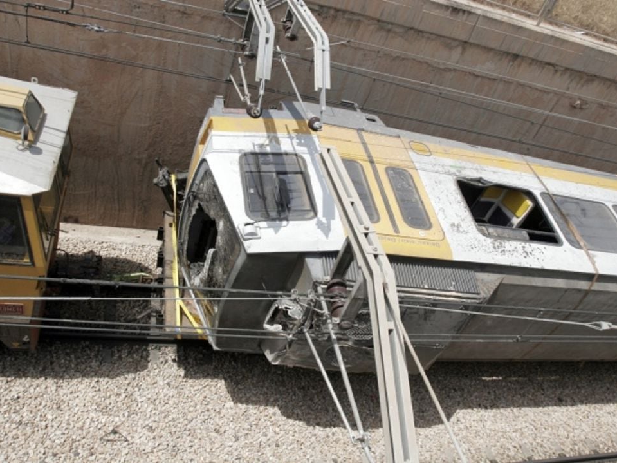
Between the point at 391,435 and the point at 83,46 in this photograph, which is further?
the point at 83,46

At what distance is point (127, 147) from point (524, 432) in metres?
8.10

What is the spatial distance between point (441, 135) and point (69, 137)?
281 inches

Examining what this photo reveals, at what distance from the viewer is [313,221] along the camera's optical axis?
22.4 feet

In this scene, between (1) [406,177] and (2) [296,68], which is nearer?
(1) [406,177]

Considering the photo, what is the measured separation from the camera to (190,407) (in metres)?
7.46

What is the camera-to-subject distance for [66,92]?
26.0 feet

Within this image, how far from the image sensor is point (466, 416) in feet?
28.2

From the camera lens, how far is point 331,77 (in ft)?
35.0

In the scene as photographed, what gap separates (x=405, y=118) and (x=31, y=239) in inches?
291

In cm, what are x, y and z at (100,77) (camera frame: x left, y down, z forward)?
(348, -257, 965)

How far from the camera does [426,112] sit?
11.4 metres

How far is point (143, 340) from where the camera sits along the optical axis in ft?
26.5

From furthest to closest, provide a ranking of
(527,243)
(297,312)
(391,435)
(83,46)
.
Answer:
(83,46) → (527,243) → (297,312) → (391,435)

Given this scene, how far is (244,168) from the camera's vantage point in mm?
7060

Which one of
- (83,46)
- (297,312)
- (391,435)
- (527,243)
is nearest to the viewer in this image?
(391,435)

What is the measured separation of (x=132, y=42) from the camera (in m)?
9.43

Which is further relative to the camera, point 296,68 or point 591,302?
point 296,68

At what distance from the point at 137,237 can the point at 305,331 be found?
19.4ft

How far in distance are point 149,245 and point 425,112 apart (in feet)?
19.2

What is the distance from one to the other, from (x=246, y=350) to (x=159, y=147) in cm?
480

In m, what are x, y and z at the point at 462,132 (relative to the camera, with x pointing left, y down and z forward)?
(-3.13, -2.01, 11.85)

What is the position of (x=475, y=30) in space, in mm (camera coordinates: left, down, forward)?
(-3040, -3649, 10565)
